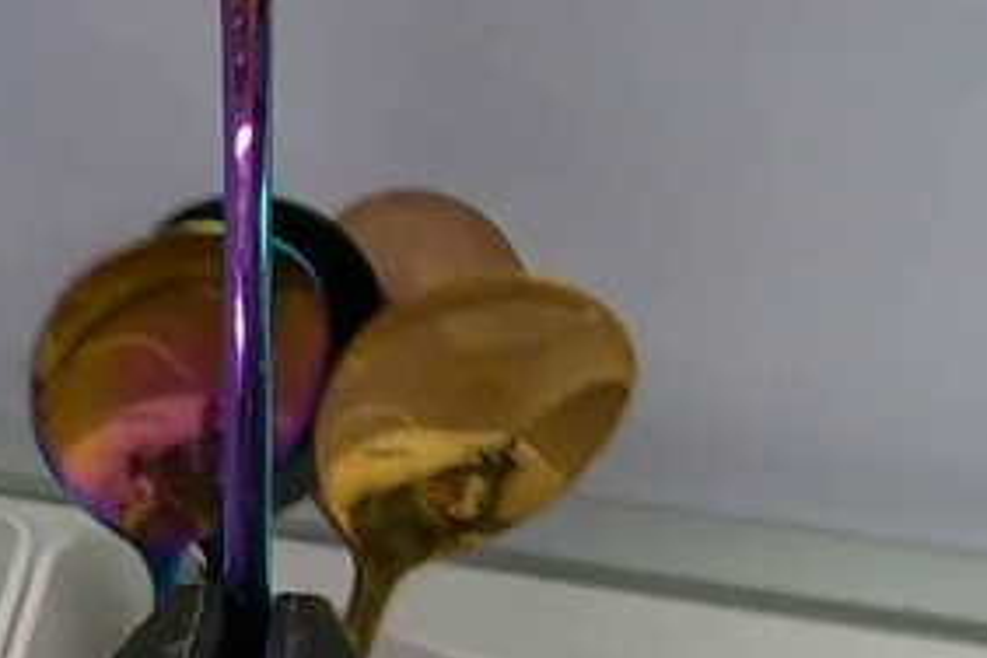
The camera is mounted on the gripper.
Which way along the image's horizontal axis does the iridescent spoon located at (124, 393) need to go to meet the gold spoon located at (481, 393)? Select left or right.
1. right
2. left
1. right
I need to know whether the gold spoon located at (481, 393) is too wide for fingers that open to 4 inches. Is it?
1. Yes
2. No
2. No
